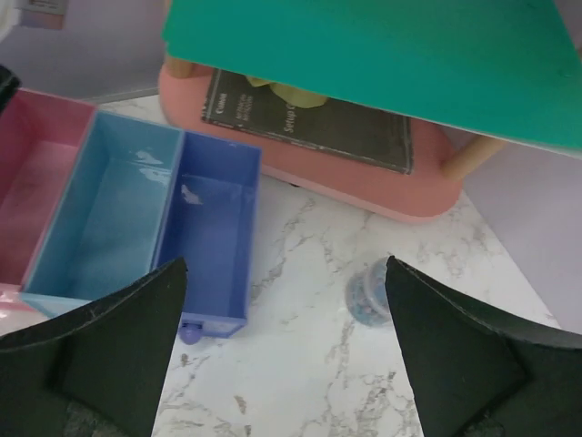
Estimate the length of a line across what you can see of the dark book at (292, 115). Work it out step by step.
Physical size ~ 25.7 cm
Edge pixels: (206, 93), (412, 147)
Size in pixels = sqrt((412 - 206)**2 + (147 - 93)**2) = 213 px
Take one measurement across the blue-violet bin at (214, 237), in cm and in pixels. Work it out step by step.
Physical size ~ 17.8 cm
Edge pixels: (198, 337), (214, 138)
Size in pixels = sqrt((214 - 198)**2 + (337 - 138)**2) = 200 px
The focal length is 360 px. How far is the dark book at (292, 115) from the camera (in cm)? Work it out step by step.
Depth = focal length * physical size / size in pixels = 360 * 25.7 / 213 = 43.4 cm
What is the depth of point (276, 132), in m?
0.397
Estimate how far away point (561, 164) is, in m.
0.390
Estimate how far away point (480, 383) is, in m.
0.077
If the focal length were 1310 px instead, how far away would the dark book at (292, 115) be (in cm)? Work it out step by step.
Depth = focal length * physical size / size in pixels = 1310 * 25.7 / 213 = 158.1 cm
